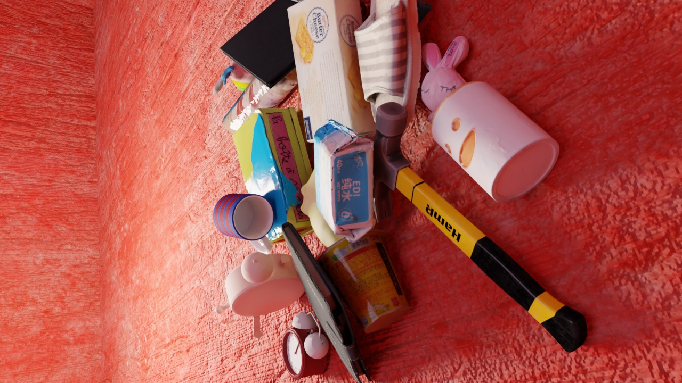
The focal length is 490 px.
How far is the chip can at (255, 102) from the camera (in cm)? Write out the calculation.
Opposite edges: (222, 120), (296, 72)
Actual size parallel to the image plane ≈ 17.1 cm
Apparent size = √((296 - 222)² + (120 - 72)²) = 88 px
Depth = focal length · actual size / apparent size = 490 · 17.1 / 88 = 95.2 cm
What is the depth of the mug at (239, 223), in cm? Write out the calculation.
Opposite edges: (212, 220), (273, 220)
Actual size parallel to the image plane ≈ 10.1 cm
Apparent size = 273 - 212 = 61 px
Depth = focal length · actual size / apparent size = 490 · 10.1 / 61 = 81.1 cm
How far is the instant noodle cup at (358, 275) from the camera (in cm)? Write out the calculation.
Opposite edges: (341, 239), (393, 323)
Actual size parallel to the image plane ≈ 13.1 cm
Apparent size = √((393 - 341)² + (323 - 239)²) = 99 px
Depth = focal length · actual size / apparent size = 490 · 13.1 / 99 = 64.8 cm
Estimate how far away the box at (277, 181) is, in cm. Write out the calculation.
Opposite edges: (265, 108), (302, 236)
Actual size parallel to the image plane ≈ 23.2 cm
Apparent size = √((302 - 265)² + (236 - 108)²) = 133 px
Depth = focal length · actual size / apparent size = 490 · 23.2 / 133 = 85.5 cm
